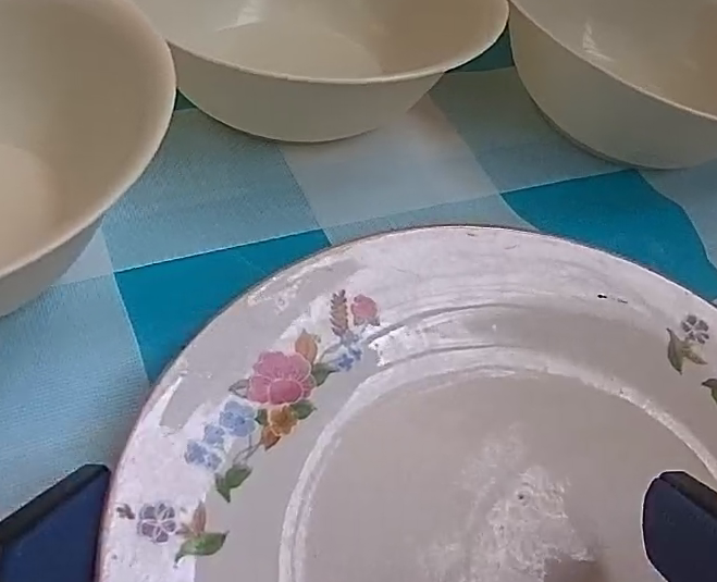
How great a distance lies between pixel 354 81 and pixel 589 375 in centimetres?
8.8

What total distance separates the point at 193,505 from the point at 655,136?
165mm

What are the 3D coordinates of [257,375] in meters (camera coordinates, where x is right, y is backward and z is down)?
(-0.020, -0.159, 0.017)

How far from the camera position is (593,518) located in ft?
0.544

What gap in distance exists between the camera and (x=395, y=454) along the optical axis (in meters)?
0.166

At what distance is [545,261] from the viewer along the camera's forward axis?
0.186 meters

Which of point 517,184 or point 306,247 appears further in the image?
point 517,184

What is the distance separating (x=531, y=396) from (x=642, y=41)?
0.165 m

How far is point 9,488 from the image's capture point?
151 millimetres

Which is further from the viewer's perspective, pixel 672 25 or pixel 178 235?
pixel 672 25

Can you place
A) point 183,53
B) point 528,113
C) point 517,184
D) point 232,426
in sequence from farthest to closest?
point 528,113, point 517,184, point 183,53, point 232,426

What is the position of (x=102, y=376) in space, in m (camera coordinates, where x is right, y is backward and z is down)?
(-0.056, -0.172, 0.019)

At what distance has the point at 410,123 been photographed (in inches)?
9.60

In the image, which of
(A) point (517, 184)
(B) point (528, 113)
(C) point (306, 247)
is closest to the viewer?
(C) point (306, 247)

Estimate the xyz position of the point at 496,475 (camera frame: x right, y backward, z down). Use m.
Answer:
(0.029, -0.168, 0.039)

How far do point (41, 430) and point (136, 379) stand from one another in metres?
0.024

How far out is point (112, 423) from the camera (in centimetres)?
16.6

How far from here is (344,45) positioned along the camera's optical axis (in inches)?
10.07

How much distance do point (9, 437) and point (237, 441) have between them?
51 mm

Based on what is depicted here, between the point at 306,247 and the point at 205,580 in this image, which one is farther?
the point at 306,247

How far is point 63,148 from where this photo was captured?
19.4 cm

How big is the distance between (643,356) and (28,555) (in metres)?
0.137

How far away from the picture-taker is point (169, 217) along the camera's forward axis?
0.204 m
